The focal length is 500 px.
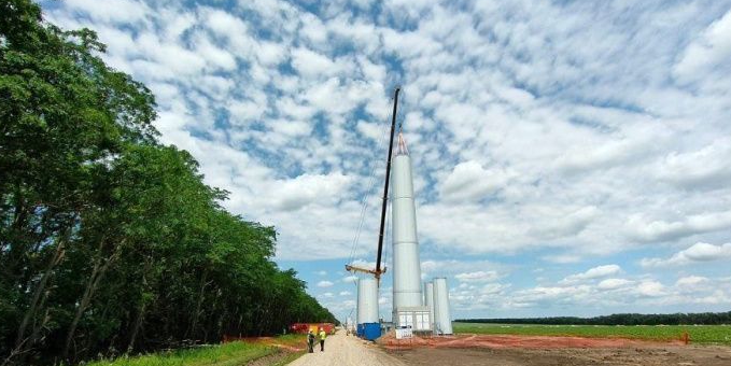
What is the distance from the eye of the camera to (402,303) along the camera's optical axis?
6643 cm

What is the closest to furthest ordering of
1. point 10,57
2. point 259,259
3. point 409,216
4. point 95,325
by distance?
point 10,57, point 95,325, point 259,259, point 409,216

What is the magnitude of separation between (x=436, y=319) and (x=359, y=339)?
1186cm

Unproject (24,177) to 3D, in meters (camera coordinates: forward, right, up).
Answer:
(17.33, -11.86, 0.21)

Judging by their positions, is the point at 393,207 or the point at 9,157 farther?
the point at 393,207

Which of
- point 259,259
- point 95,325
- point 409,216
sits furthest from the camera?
point 409,216

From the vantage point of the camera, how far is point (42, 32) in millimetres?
15339

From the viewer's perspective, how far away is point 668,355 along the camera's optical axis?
31010 millimetres

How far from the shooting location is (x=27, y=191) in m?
19.9

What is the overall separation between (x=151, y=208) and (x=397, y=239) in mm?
46621

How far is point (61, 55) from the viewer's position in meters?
16.9

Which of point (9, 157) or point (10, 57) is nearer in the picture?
point (10, 57)

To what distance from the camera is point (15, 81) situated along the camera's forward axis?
1306 cm

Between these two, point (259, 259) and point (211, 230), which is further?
point (259, 259)

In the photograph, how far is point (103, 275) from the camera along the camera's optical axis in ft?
89.3

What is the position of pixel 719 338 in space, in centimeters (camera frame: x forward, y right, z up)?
(5808, 4132, -1815)

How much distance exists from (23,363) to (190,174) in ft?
44.8

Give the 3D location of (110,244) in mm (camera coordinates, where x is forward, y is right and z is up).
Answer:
(28439, -14552, -3530)

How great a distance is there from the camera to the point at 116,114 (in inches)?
936

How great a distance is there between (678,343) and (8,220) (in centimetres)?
5356

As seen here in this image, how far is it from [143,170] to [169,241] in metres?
9.19

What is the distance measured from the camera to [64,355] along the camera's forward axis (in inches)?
1079

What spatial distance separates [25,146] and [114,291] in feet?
56.2
